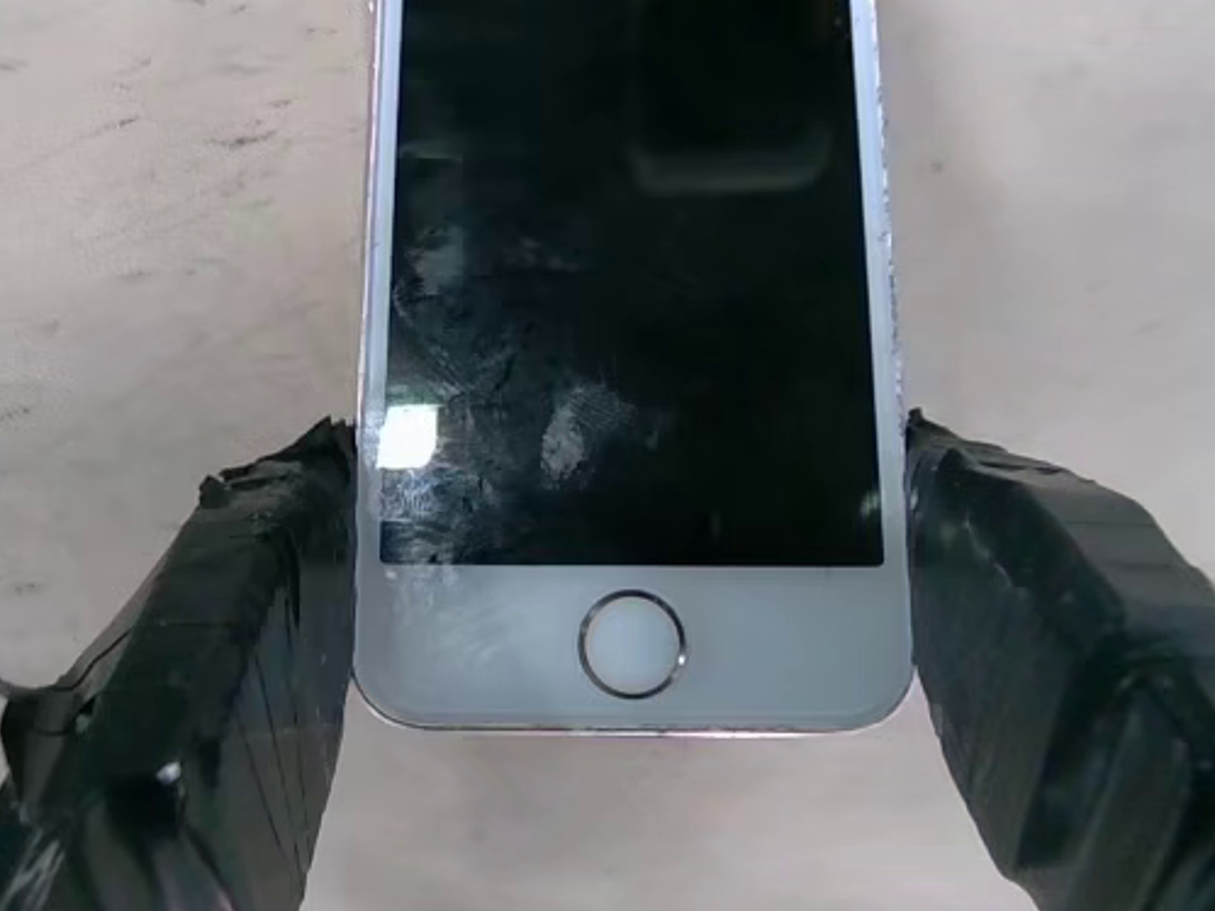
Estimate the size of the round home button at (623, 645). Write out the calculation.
Actual span ≈ 1.0 cm
Edges: (580, 645), (685, 645)
Span in pixels = 685 − 580 = 105 px
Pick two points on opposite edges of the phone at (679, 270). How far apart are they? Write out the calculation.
Actual span ≈ 5.3 cm
Edges: (368, 270), (889, 270)
Span in pixels = 889 − 368 = 521 px
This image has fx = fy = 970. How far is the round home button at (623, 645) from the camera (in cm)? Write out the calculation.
Distance = focal length × actual span / span in pixels = 970 × 1.0 / 105 = 9.2 cm
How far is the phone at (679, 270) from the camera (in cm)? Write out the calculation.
Distance = focal length × actual span / span in pixels = 970 × 5.3 / 521 = 9.9 cm
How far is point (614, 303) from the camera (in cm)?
9.7
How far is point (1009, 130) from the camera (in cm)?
11.4
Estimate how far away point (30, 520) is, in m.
0.116
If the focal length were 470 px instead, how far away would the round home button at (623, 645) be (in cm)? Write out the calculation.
Distance = focal length × actual span / span in pixels = 470 × 1.0 / 105 = 4.5 cm
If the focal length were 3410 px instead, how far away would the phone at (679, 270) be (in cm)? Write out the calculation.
Distance = focal length × actual span / span in pixels = 3410 × 5.3 / 521 = 34.7 cm
